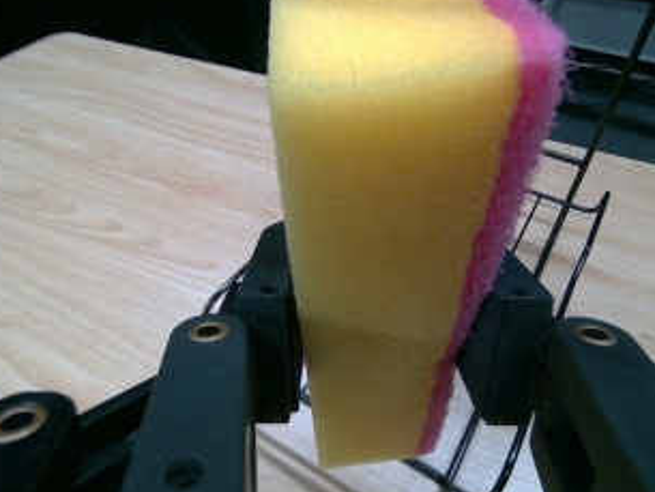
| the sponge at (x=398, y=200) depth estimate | 6 cm. |
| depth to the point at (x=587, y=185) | 35 cm. |
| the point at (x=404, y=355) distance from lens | 8 cm. |
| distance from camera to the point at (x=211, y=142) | 41 cm. |
